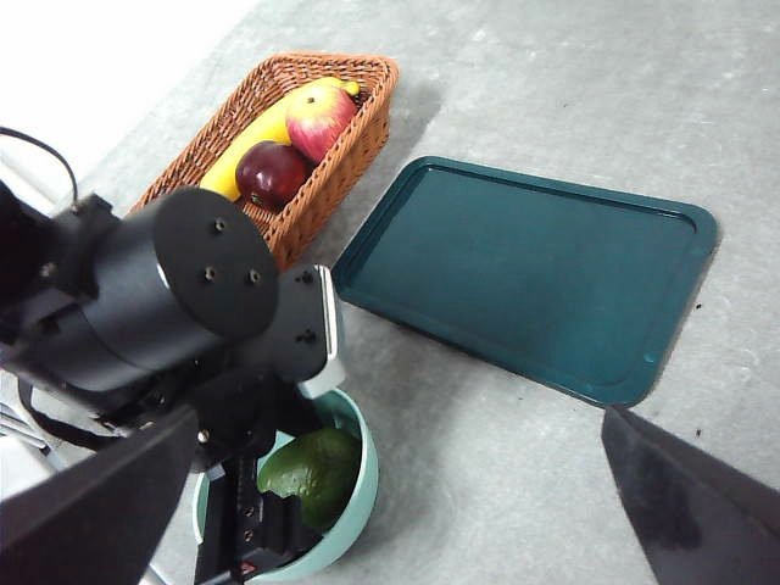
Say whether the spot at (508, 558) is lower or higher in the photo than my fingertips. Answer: lower
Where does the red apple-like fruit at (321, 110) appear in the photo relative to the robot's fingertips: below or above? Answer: above
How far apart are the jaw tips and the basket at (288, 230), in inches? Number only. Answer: 13.6
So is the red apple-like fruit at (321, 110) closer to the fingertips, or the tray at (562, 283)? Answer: tray
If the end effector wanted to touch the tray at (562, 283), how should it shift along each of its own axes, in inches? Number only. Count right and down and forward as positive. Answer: 4.6, 2.6, 10.5
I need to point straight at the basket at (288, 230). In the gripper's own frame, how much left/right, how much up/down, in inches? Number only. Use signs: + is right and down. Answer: -3.6, 1.7
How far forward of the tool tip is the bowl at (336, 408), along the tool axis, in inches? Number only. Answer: 7.6
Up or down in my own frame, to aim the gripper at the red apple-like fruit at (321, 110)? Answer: up
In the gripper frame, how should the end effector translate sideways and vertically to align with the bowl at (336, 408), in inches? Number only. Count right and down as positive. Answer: -1.6, 4.9
